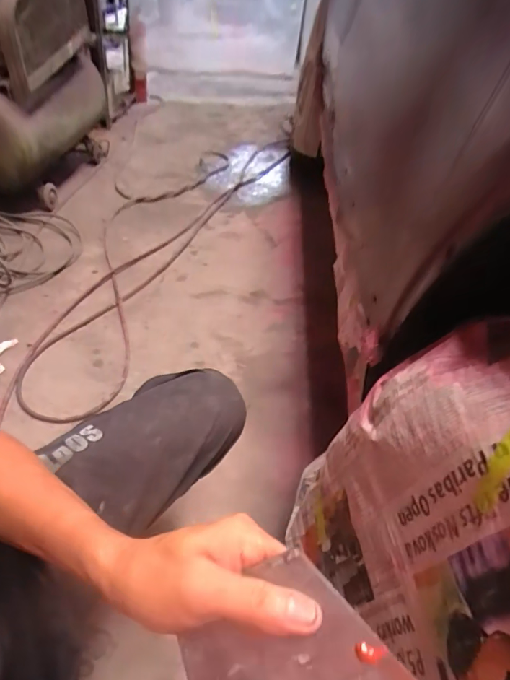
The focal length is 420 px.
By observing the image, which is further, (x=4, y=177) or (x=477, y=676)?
(x=4, y=177)

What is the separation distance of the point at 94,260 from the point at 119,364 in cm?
55.0

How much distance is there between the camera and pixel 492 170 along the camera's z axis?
0.44 metres

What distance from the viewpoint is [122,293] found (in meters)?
1.47

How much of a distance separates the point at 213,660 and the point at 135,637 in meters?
0.59

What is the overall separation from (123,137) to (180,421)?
7.918 feet

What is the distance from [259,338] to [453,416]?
99.4cm

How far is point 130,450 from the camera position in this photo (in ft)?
1.56

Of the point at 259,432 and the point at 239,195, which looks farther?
the point at 239,195

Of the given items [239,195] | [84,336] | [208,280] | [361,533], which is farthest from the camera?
[239,195]

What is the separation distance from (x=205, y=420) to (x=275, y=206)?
1.57m

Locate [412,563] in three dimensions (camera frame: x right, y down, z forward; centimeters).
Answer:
(13.3, 19.8, 36.4)

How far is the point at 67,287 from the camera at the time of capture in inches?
57.50

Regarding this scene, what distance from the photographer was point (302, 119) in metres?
2.27

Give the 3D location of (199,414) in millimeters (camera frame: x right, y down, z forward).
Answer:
(-74, 100, 523)

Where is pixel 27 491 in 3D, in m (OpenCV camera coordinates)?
(-0.179, 0.119, 0.284)

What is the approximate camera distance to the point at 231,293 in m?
1.50

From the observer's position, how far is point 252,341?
4.316 feet

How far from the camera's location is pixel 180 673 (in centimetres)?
61.7

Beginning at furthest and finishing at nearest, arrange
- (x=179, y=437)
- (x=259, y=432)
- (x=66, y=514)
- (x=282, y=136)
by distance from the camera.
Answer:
(x=282, y=136)
(x=259, y=432)
(x=179, y=437)
(x=66, y=514)

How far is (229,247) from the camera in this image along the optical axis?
1661 millimetres

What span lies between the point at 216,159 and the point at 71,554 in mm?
2303

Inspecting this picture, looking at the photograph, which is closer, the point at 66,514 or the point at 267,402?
the point at 66,514
